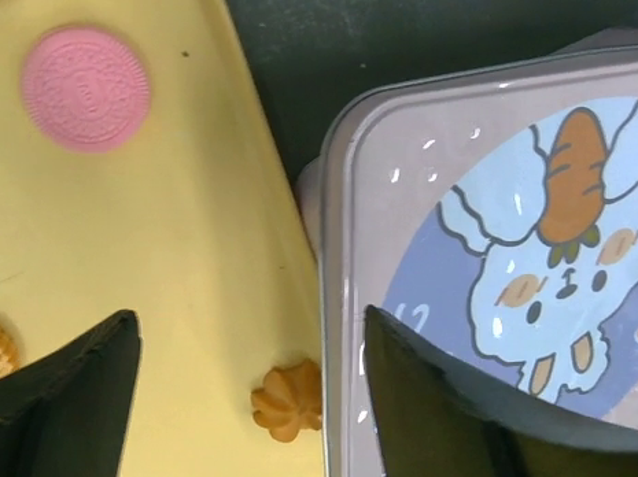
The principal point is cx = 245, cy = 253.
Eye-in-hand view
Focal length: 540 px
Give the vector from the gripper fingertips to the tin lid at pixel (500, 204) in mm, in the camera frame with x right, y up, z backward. 78, 34, -17
